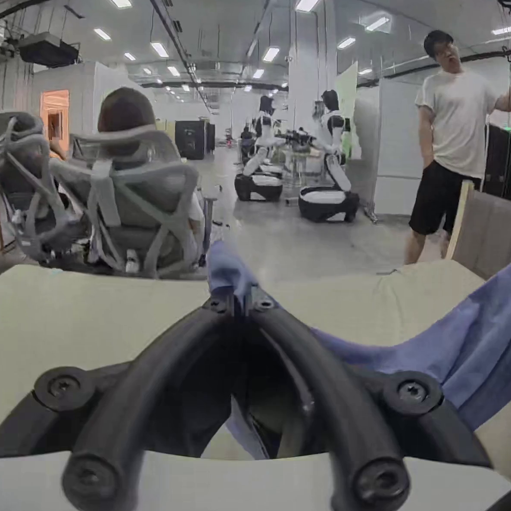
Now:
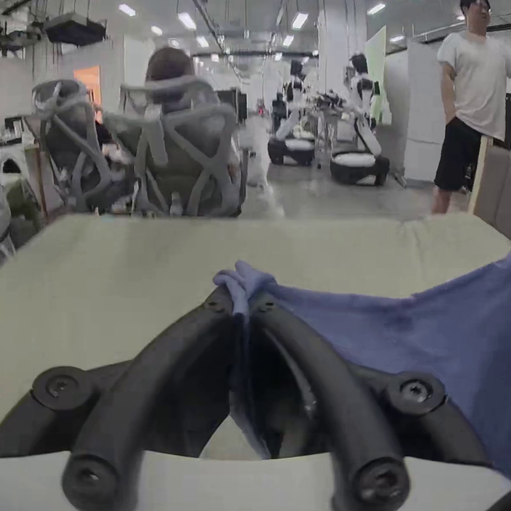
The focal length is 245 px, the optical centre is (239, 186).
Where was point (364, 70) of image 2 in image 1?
[335, 107]
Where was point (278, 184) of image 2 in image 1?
[245, 221]
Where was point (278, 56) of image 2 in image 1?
[248, 88]
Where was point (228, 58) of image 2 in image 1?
[198, 89]
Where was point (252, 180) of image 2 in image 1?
[218, 218]
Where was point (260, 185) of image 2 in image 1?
[226, 224]
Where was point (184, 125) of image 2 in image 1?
[138, 182]
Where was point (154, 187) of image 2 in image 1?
[108, 241]
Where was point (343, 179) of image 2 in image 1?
[312, 217]
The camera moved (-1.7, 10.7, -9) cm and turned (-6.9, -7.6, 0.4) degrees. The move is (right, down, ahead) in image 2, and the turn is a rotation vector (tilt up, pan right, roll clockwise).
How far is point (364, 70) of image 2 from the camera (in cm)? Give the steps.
In image 1: (335, 107)
Lens distortion: too large to triangulate
Estimated depth ≈ 238.3 cm
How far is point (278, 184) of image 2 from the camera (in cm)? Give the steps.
In image 1: (245, 221)
Lens distortion: small
Without the rotation = (245, 221) rotated by (6.9, 7.6, -0.4) degrees = (278, 191)
Parallax in y = 191 - 184 = 7 px, too small to triangulate
Estimated depth ≈ 274.2 cm
